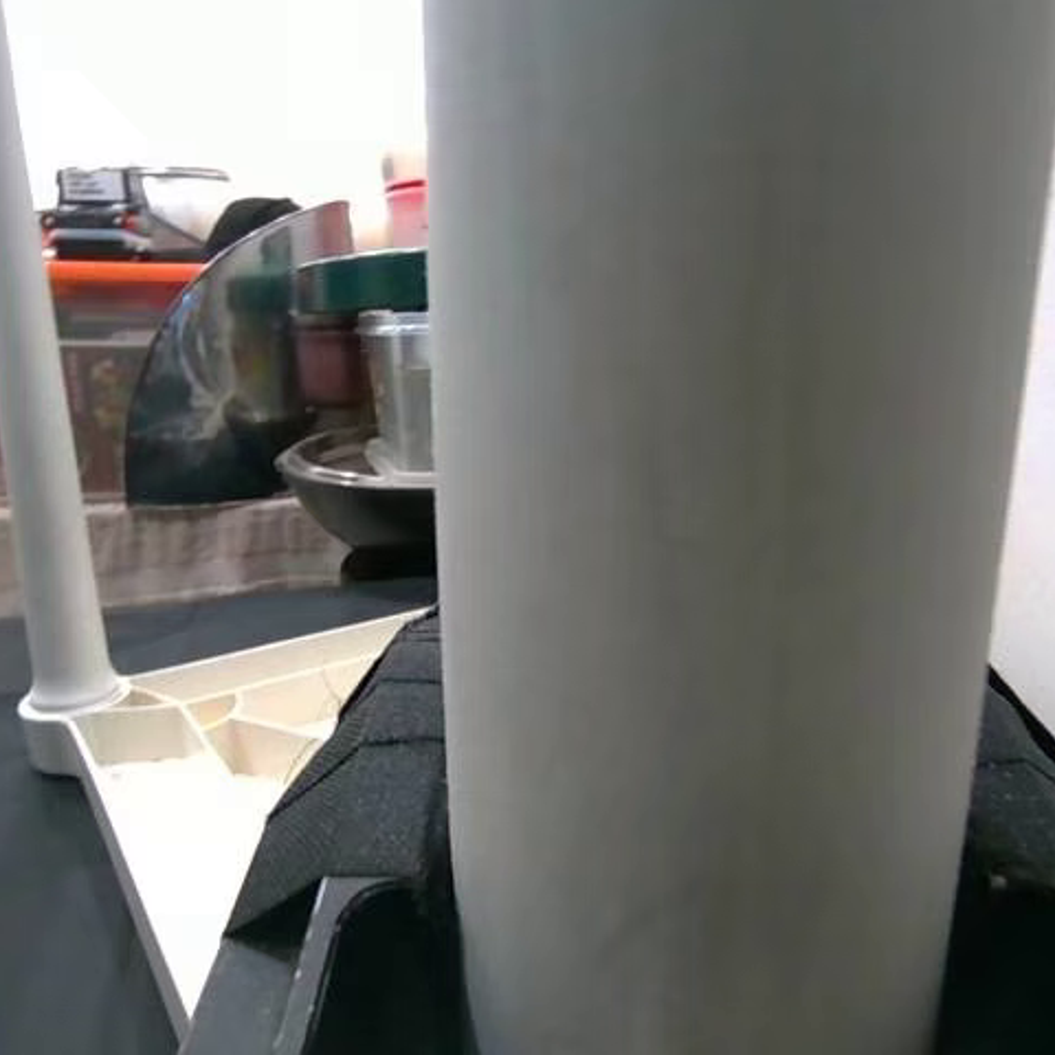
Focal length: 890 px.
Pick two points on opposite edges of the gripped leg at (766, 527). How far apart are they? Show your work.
True span ~ 4.0 cm
Edge pixels: (438, 527), (1005, 527)
Apparent span = 1005 - 438 = 567 px
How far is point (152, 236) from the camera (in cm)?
117.1
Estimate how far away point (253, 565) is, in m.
1.14
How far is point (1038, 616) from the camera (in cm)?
48.9
